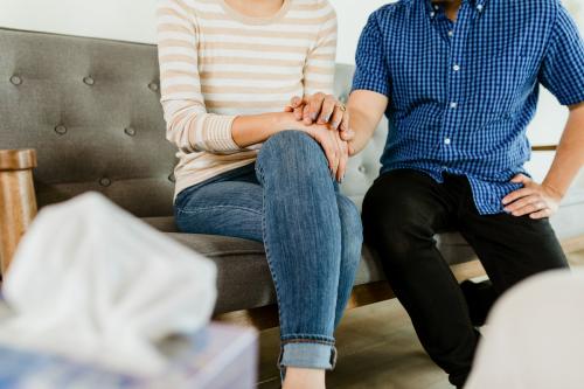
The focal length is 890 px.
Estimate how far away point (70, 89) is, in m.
2.942
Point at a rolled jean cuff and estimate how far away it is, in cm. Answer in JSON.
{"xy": [307, 355], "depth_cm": 202.4}
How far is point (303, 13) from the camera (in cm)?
284.8
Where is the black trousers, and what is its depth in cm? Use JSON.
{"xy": [429, 272], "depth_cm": 248.3}
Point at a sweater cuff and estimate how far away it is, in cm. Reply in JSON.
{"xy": [220, 133], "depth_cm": 247.1}
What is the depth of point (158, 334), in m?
1.357
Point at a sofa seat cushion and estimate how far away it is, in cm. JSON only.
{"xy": [254, 264], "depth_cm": 234.1}
